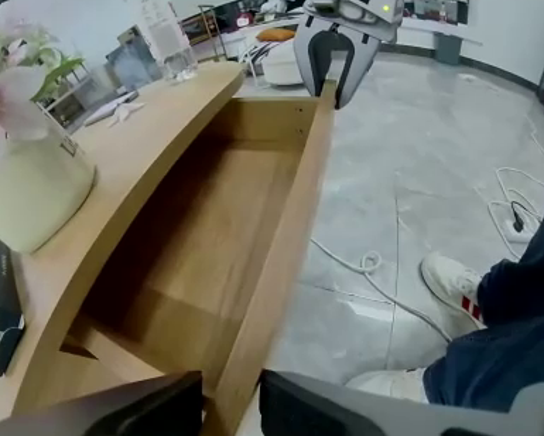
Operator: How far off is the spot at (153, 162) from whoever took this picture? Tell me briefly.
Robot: Approximately 155 millimetres.
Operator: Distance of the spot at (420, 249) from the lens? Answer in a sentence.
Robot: It's about 561 millimetres away.
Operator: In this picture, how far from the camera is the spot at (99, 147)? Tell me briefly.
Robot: 225 millimetres.
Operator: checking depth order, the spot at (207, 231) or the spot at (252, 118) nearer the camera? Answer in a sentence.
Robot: The nearer one is the spot at (207, 231).
